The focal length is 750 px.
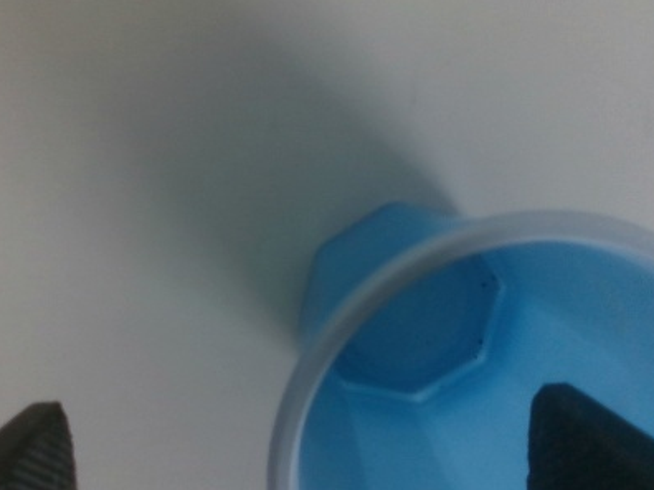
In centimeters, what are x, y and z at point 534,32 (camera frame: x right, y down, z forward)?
(4.7, -4.9, 17.7)

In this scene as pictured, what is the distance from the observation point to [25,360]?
6.65 inches

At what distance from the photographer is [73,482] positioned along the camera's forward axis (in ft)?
0.38

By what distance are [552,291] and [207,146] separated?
0.09 meters

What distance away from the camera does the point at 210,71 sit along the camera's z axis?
0.17m

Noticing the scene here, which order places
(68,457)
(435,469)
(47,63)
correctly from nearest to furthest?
1. (68,457)
2. (47,63)
3. (435,469)

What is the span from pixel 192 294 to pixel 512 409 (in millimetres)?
81

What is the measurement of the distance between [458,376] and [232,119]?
0.08 metres

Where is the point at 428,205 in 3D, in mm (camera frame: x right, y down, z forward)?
(24, -9, 178)

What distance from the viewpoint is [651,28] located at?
181 millimetres

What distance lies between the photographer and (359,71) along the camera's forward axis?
0.560 feet

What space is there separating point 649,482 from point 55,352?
0.13m

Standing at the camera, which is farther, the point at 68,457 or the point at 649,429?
the point at 649,429

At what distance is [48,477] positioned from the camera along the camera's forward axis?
0.10 metres

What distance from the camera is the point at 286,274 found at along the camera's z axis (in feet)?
0.58

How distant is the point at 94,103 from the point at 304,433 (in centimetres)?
9.1

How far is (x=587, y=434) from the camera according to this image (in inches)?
3.93

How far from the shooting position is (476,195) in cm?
18.0

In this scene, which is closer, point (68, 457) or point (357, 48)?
point (68, 457)

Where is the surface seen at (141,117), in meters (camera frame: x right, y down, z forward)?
(-0.041, -0.028, 0.164)

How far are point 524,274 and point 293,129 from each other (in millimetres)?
65

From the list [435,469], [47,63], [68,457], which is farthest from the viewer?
[435,469]

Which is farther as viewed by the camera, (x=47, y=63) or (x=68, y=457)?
(x=47, y=63)
